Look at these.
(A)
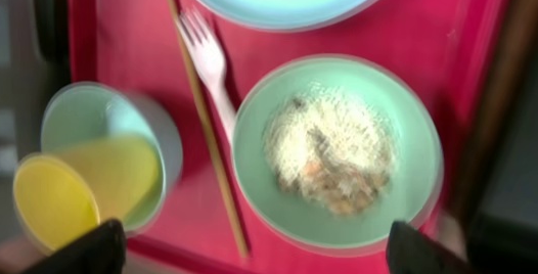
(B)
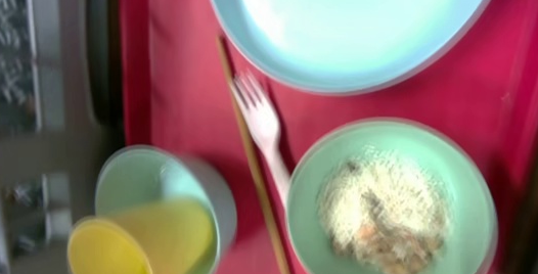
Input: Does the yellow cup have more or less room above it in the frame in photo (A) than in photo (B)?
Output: less
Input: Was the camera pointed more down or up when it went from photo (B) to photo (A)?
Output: down
